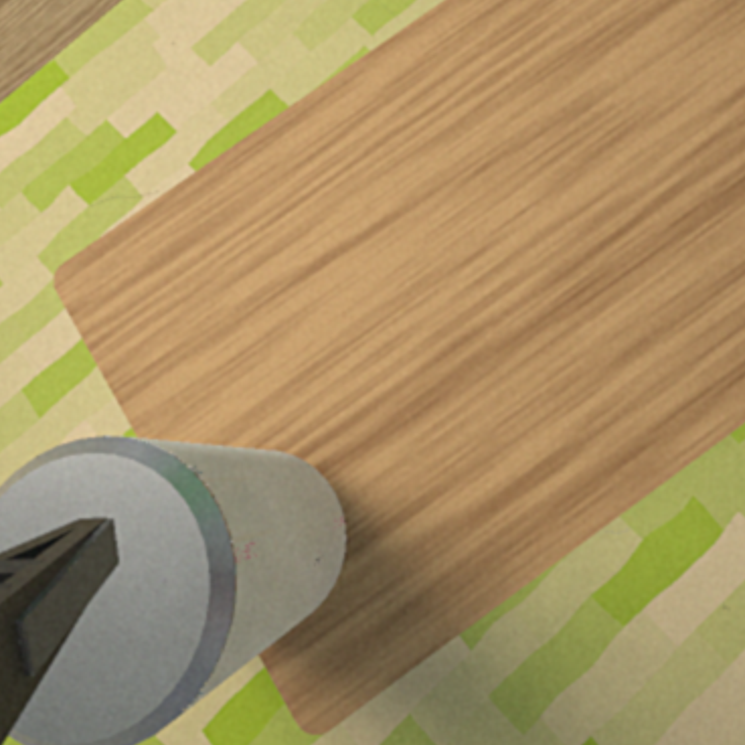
If I'm looking through this camera, how far away is point (x=717, y=7)? Reply in plain English. -> Depth: 29.2 cm.
How far to go forward till I'm level with the can? Reply in plain English. -> Looks like 3.0 cm.
What is the lateral distance, with direction, from the gripper tips to point (x=604, y=731)? Reply in plain English. -> Roughly 5.9 cm right for point (x=604, y=731).
side-to-side offset of the can from fingertips
Reply in plain English. -> 5.7 cm left to line up with the can.
In your own frame, how far and which ways do you need to move to touch point (x=636, y=539)? Reply in plain English. -> To get to point (x=636, y=539): 7.4 cm right, 7.9 cm down and 12.9 cm forward.
Distance and direction, both horizontal and vertical, from the gripper's aim to point (x=717, y=7)? Reply in plain English. -> Shift 12.3 cm right and 12.2 cm up.
